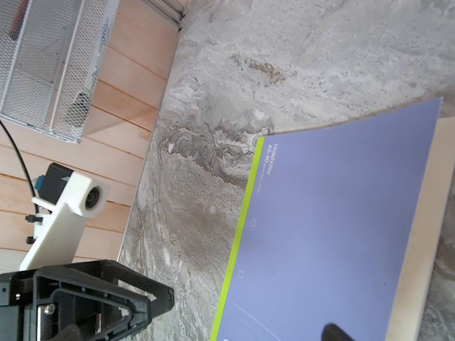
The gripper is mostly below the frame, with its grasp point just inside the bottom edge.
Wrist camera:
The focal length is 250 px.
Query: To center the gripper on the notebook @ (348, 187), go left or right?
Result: right
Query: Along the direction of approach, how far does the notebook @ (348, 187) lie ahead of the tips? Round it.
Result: roughly 10 centimetres
